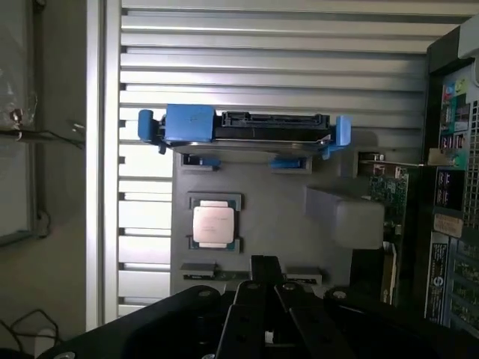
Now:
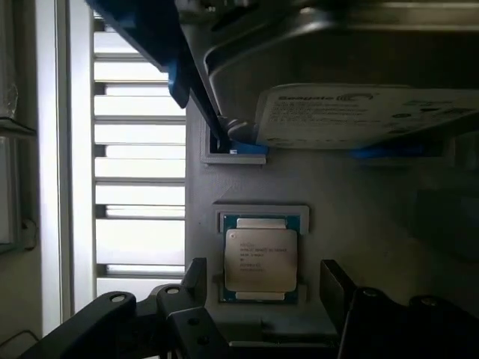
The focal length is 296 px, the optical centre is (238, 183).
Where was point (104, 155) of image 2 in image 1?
[124, 162]
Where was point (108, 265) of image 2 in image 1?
[125, 228]
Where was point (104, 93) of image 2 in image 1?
[125, 126]
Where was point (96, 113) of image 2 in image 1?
[120, 137]
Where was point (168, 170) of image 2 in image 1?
[162, 172]
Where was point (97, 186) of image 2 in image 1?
[120, 181]
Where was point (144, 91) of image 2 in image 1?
hidden
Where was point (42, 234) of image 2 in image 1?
[87, 209]
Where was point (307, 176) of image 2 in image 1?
[242, 177]
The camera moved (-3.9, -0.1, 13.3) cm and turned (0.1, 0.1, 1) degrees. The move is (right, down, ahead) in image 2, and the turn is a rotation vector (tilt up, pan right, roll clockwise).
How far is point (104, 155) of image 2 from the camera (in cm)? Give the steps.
Match in image 1: (124, 162)
Lens distortion: small
Without the rotation = (124, 162) rotated by (-0.1, -0.1, -1) degrees = (123, 165)
Shift in x = 123 − 104 = 19 px
Pixels from centre = 123 − 238 = -115 px
Depth = (focal length × move right − pixels from centre × move ahead) / shift = (296 × (-3.9) − (-115) × 13.3) / 19 = (-1154.4 − (-1529.5)) / 19 = 375.1 / 19 = 19.7 cm
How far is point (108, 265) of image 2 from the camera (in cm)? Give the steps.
Match in image 1: (125, 228)
Lens distortion: small
Without the rotation = (125, 228) rotated by (-0.1, -0.1, -1) degrees = (125, 231)
Shift in y = 231 − 265 = -34 px
Pixels from centre = 231 − 183 = 48 px
Depth = (focal length × move down − pixels from centre × move ahead) / shift = (296 × (-0.1) − 48 × 13.3) / (-34) = (-29.6 − 638.4) / (-34) = -668 / (-34) = 19.6 cm
